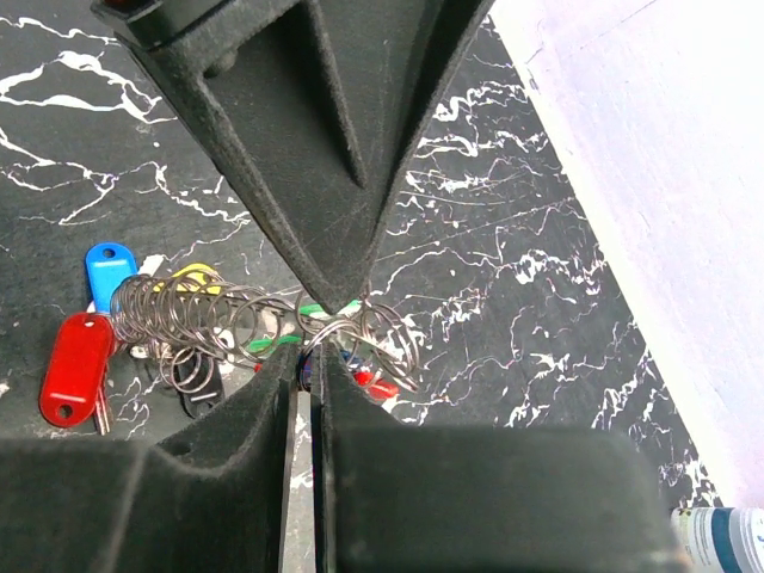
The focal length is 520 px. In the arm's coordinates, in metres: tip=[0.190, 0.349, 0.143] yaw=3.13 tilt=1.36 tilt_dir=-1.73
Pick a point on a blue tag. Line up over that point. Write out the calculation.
Blue tag: at (109, 259)
Going straight down, the gripper lands at: (158, 425)
Offset right in the picture: about -0.038 m
Offset up in the picture: about 0.073 m
Picture right, in the arm's axes = (cos(yaw), sin(yaw)) = (cos(3.13), sin(3.13)) = (-1.000, 0.012)
Picture up, in the arm's axes = (-sin(yaw), cos(yaw)) = (-0.012, -1.000)
Move = offset right * picture right + offset up * picture up = -0.038 * (-1.000, 0.012) + 0.073 * (-0.012, -1.000) = (0.037, -0.073) m
Target = tip + move = (0.190, 0.349) + (0.037, -0.073) = (0.227, 0.276) m
Length of the move = sqrt(0.037^2 + (-0.073)^2) = 0.082 m
Lined up before the move (within 0.02 m)? 0.082 >= 0.02, so no
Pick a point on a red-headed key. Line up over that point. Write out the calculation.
Red-headed key: at (85, 339)
Going straight down, the gripper lands at: (158, 425)
Offset right in the picture: about -0.042 m
Offset up in the picture: about 0.029 m
Picture right, in the arm's axes = (cos(yaw), sin(yaw)) = (cos(3.13), sin(3.13)) = (-1.000, 0.012)
Picture up, in the arm's axes = (-sin(yaw), cos(yaw)) = (-0.012, -1.000)
Move = offset right * picture right + offset up * picture up = -0.042 * (-1.000, 0.012) + 0.029 * (-0.012, -1.000) = (0.042, -0.030) m
Target = tip + move = (0.190, 0.349) + (0.042, -0.030) = (0.232, 0.319) m
Length of the move = sqrt(0.042^2 + (-0.030)^2) = 0.052 m
Lined up before the move (within 0.02 m)? 0.052 >= 0.02, so no
